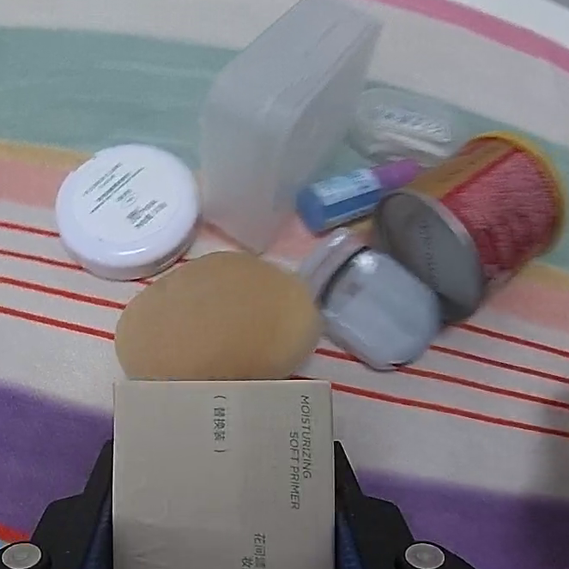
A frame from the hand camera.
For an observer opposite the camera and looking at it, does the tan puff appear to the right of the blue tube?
yes
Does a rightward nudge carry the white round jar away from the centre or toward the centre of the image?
toward the centre
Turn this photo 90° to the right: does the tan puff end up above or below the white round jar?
below
